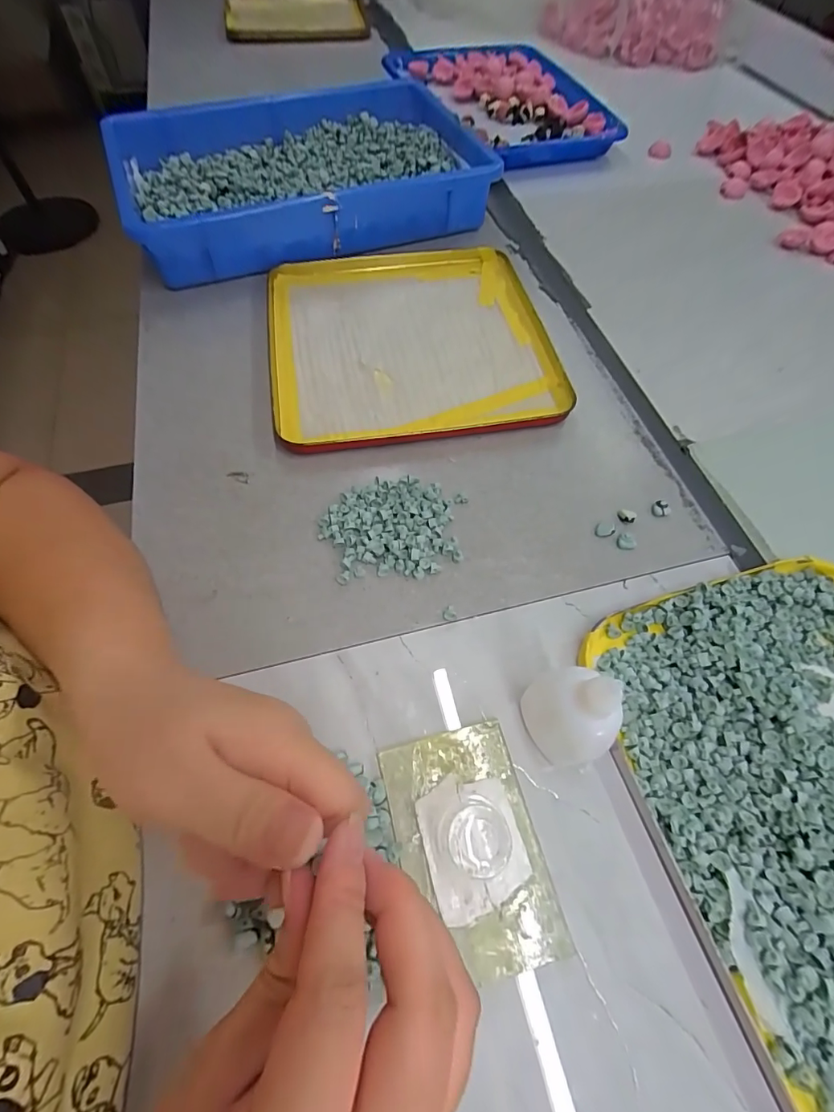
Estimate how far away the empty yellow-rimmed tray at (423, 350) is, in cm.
40.9
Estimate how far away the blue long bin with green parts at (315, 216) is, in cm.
50.2
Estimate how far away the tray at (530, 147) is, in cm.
63.2
